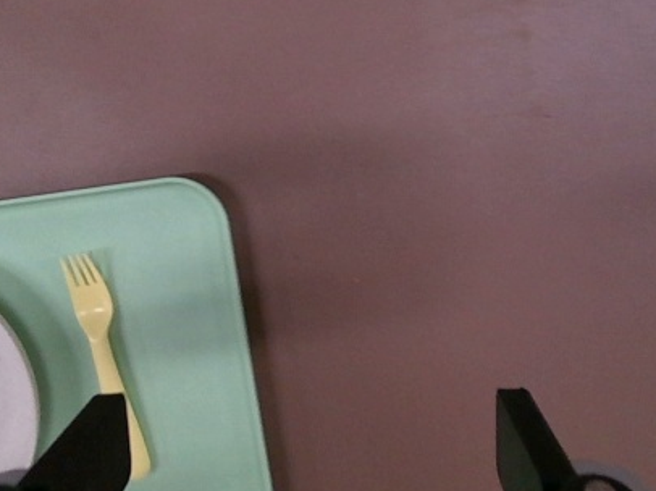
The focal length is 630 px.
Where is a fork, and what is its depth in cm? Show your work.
Position in the image: (89, 294)
Edge pixels: (77, 255), (148, 472)
Span in pixels = sqrt((148 - 77)**2 + (472 - 255)**2) = 228 px
Actual span ~ 15.4 cm
Depth = focal length * actual span / span in pixels = 630 * 15.4 / 228 = 42.6 cm
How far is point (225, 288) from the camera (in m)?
0.403
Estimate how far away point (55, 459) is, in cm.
11.7
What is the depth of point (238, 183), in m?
0.398
